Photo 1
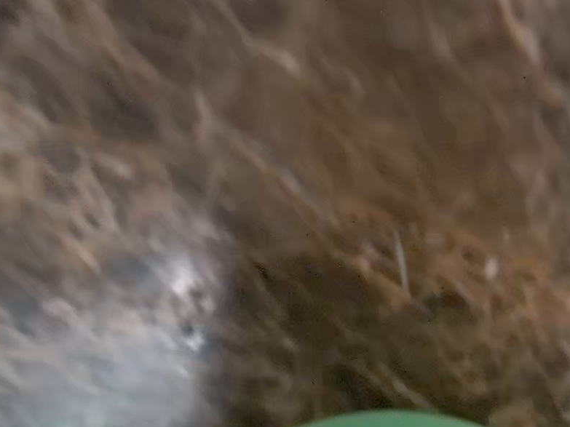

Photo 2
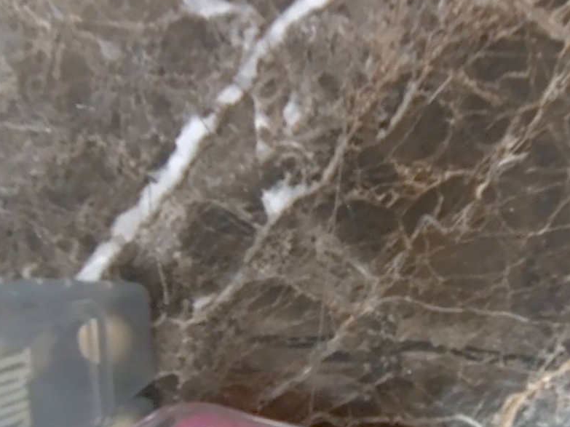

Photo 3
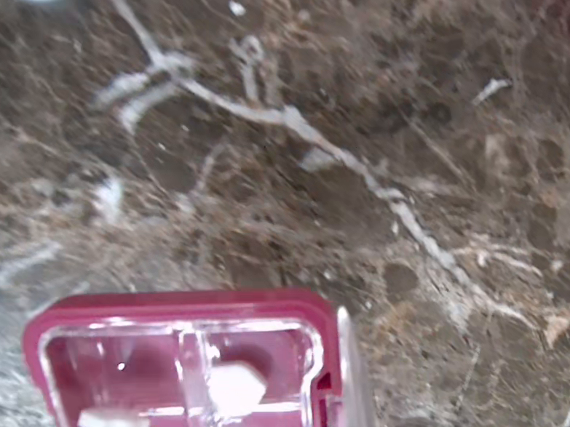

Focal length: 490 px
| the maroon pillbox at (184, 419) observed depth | 11.9 cm |
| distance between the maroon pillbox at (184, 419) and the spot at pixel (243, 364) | 2.0 cm |
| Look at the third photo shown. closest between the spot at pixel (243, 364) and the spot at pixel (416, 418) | the spot at pixel (243, 364) |
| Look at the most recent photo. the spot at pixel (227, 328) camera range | 10.8 cm |
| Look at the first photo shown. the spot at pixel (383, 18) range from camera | 6.2 cm |
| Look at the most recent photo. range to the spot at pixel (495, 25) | 19.3 cm |
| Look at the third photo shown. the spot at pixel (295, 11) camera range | 18.8 cm |
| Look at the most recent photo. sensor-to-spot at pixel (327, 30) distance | 19.0 cm |
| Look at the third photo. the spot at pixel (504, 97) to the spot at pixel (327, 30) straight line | 7.7 cm |
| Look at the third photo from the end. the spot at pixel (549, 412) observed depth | 7.3 cm |
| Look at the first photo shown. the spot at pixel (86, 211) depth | 7.8 cm |
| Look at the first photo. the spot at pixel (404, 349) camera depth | 7.5 cm |
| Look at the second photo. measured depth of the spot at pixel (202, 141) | 13.0 cm |
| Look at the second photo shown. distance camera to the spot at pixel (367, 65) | 11.6 cm |
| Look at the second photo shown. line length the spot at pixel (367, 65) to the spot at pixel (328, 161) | 2.2 cm |
